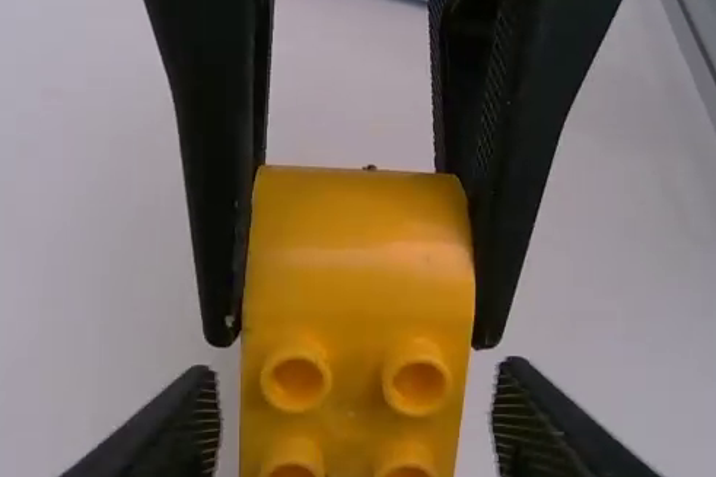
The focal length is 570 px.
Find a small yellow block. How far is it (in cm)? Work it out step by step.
Position in the image: (360, 304)
Opposite edges: (242, 346), (469, 352)
Size in pixels = √((469 − 242)² + (352 − 346)²) = 227 px
Physical size ≈ 3.1 cm
Distance = focal length × physical size ÷ size in pixels = 570 × 3.1 ÷ 227 = 7.8 cm
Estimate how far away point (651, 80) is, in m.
0.466
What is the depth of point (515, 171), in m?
0.076
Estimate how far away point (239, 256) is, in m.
0.079
